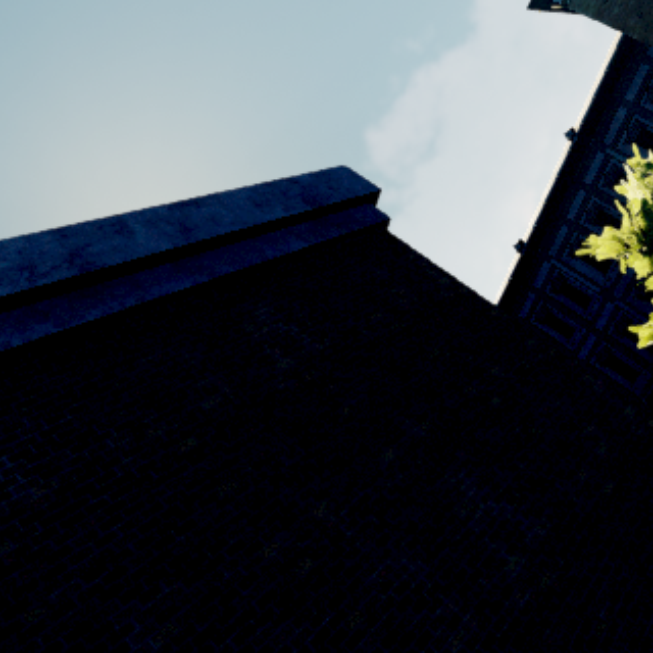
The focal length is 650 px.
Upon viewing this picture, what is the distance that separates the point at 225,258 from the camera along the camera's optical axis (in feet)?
20.5

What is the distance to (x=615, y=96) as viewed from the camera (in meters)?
20.8

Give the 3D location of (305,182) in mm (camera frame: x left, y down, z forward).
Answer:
(198, -1671, 7412)

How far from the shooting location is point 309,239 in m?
6.81

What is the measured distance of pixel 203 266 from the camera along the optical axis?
20.0 ft

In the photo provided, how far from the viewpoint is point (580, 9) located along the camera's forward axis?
55.2 ft

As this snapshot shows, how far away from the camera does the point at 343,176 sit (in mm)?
7761

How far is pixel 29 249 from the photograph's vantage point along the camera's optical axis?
551 cm

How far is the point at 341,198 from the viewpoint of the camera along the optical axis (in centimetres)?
732

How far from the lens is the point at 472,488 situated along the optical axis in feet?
16.1
